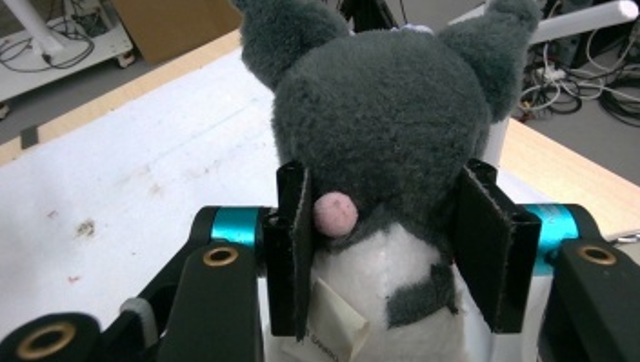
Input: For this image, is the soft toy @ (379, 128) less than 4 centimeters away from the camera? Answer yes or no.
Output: no
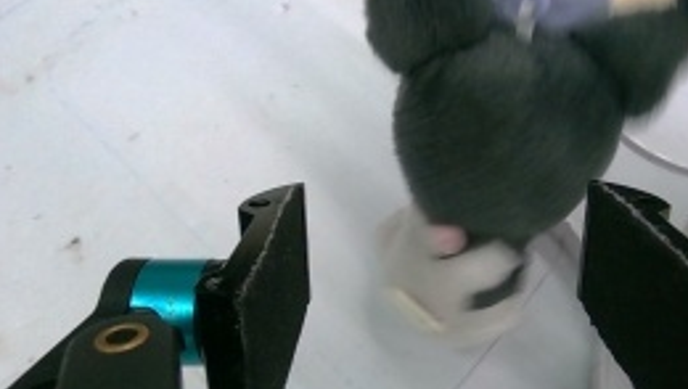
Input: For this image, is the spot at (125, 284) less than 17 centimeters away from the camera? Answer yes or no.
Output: yes
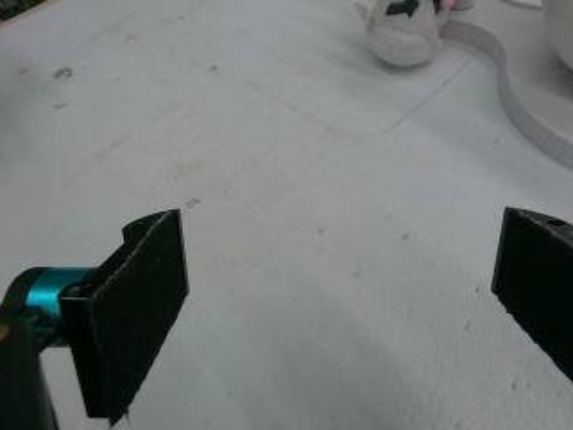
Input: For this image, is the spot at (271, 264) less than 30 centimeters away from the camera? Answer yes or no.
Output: yes
